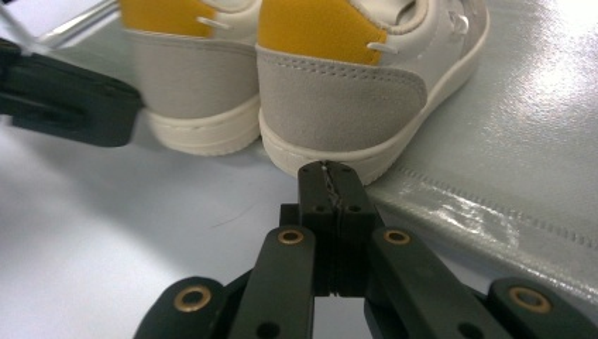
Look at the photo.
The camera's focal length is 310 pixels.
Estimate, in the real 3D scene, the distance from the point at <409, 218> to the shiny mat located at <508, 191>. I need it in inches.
1.7
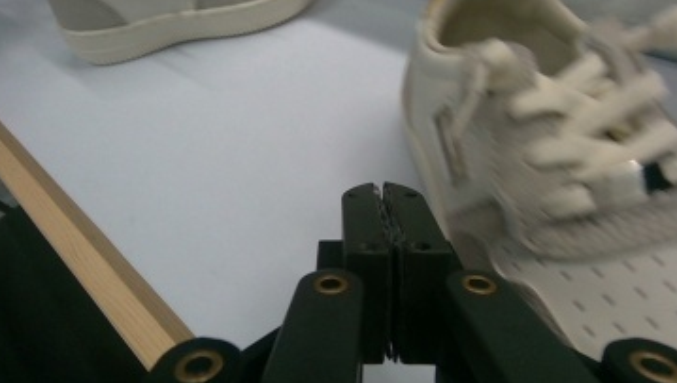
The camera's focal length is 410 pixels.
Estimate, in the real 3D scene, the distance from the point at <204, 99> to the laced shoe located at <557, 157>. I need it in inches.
7.1
